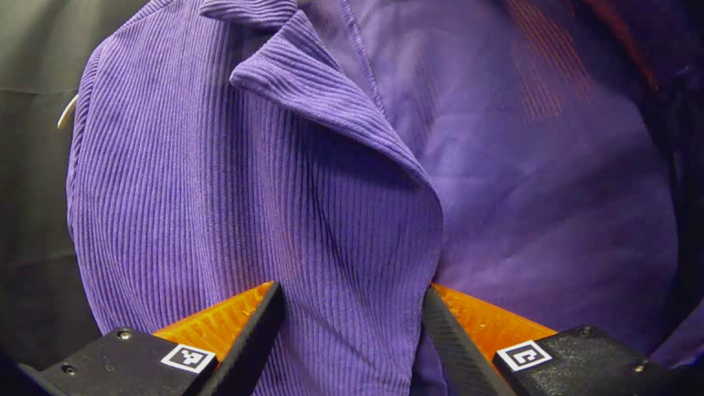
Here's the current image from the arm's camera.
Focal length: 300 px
Point (489,186) is at a depth of 0.122 m.
Point (321,180) has a depth from the camera of 0.120 m.
The camera sees point (302,93) at a depth of 0.100 m.
The estimated depth of point (188,200) from the camera is 0.131 m.
